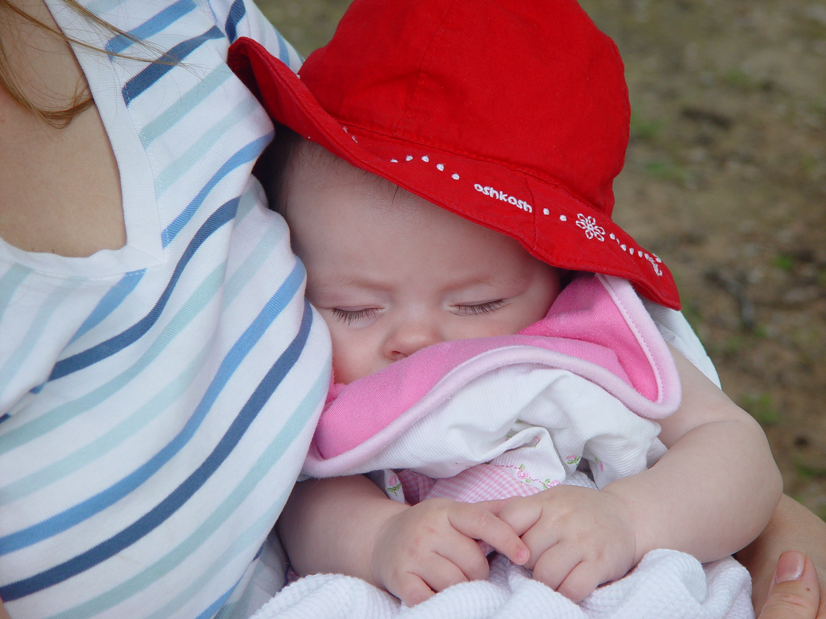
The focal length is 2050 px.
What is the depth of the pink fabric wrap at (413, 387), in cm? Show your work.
Edge pixels: (306, 459), (679, 379)
True size: about 12.2 cm
Apparent size = sqrt((679 - 306)^2 + (459 - 379)^2) = 381 px
Distance from the camera = focal length * true size / apparent size = 2050 * 12.2 / 381 = 65.6 cm
